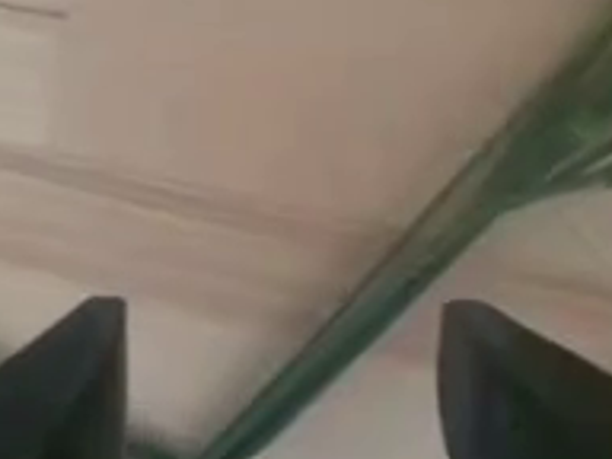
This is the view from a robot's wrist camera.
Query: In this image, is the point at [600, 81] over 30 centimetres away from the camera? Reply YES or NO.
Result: NO
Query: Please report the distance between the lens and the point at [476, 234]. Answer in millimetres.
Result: roughly 195 millimetres
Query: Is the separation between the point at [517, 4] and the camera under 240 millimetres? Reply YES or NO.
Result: YES
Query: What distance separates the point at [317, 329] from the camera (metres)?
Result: roughly 0.203 metres
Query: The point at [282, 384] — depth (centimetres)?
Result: roughly 20.6 centimetres
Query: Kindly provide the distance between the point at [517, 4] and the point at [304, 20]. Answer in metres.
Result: roughly 0.037 metres
